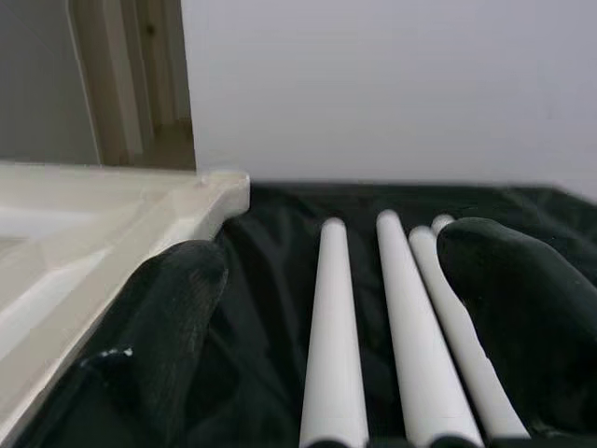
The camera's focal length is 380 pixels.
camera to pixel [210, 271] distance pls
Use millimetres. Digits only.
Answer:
85
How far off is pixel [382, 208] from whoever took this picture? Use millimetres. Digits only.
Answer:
472
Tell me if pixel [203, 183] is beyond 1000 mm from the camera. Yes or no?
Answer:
No
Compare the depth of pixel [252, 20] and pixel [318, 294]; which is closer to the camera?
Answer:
pixel [318, 294]
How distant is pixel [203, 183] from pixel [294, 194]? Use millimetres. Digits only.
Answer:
129
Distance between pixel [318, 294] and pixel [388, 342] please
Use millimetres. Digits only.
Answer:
58
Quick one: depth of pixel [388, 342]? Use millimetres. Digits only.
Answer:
264
